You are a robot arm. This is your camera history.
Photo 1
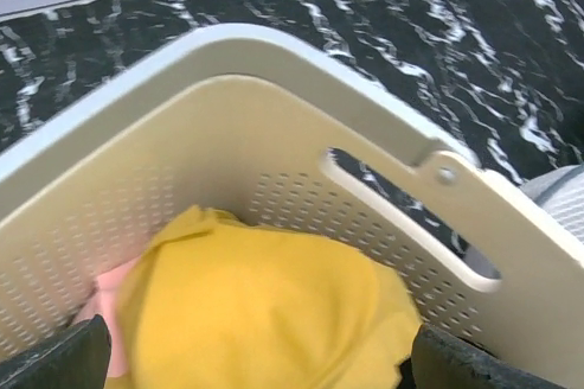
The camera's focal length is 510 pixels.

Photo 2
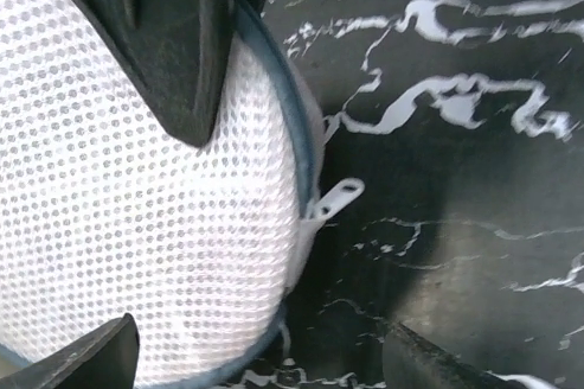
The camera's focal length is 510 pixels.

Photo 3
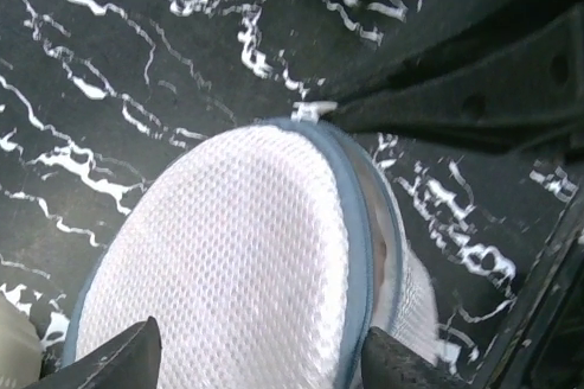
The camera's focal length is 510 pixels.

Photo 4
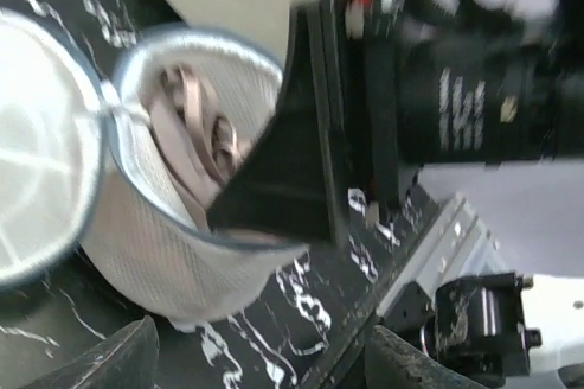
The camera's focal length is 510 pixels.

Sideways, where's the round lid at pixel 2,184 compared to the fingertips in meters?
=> left by 0.15
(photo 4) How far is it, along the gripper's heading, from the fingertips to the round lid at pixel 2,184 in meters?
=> 0.14
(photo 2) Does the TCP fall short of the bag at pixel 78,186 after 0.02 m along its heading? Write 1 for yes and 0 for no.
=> 1
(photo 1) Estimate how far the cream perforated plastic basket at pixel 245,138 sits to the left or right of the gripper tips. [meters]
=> left by 0.01
